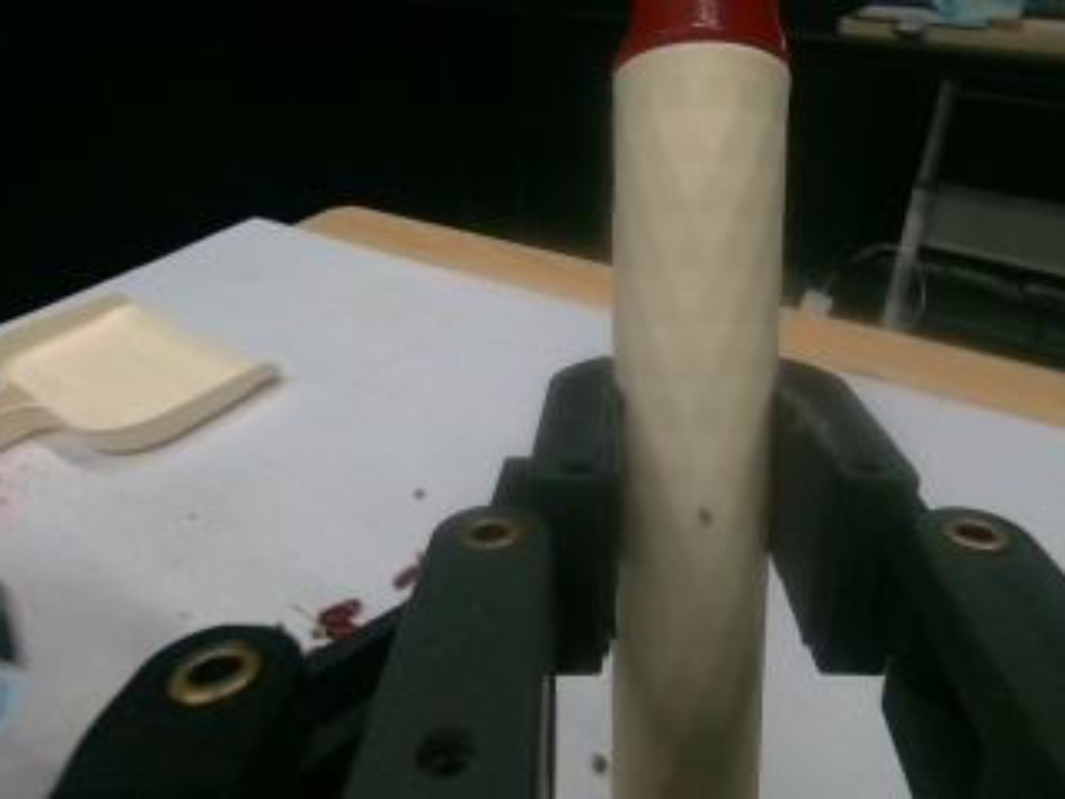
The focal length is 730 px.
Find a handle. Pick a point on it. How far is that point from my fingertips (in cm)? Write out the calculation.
Where the fingertips would meet: pixel (688, 441), depth ~ 11.2 cm
Handle: pixel (693, 384), depth ~ 9.0 cm
Forward = object depth - fingertip depth = 9.0 - 11.2 = -2.2 cm
Right of the fingertips ~ -0.1 cm
Down from the fingertips ~ -0.8 cm
Total distance = sqrt(forward**2 + right**2 + down**2) = sqrt((-2.2)**2 + (-0.1)**2 + (-0.8)**2) = 2.3 cm
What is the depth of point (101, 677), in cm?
28.0
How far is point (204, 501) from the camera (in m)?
0.360
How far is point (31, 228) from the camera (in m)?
0.928
